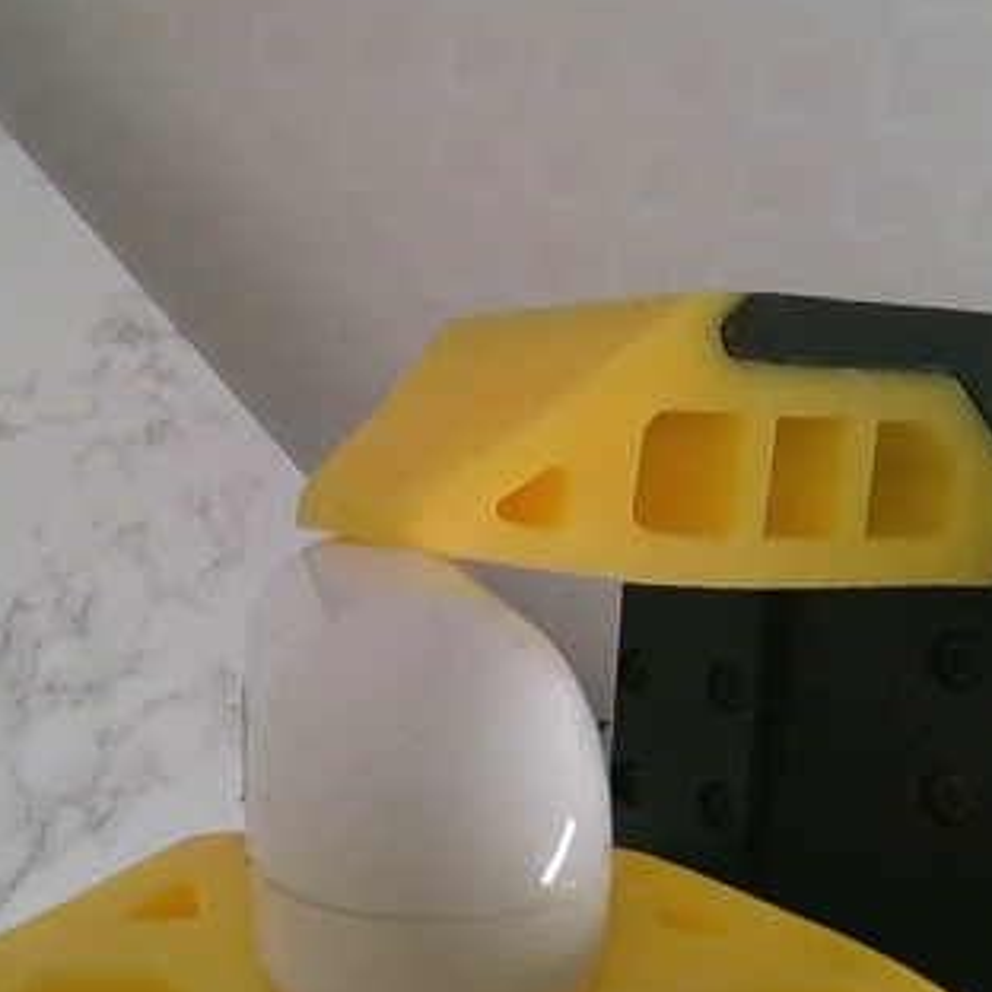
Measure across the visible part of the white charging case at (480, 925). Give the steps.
Real size: about 1.9 cm
Edges: (255, 925), (605, 925)
Size in the image = 605 - 255 = 350 px
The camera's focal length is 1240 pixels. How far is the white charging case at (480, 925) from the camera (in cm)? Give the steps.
Distance from the camera = focal length * real size / size in the image = 1240 * 1.9 / 350 = 6.7 cm
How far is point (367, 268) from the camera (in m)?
0.667
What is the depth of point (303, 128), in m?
0.638
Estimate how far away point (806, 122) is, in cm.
56.3
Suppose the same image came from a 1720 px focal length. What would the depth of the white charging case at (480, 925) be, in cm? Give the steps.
Distance from the camera = focal length * real size / size in the image = 1720 * 1.9 / 350 = 9.3 cm
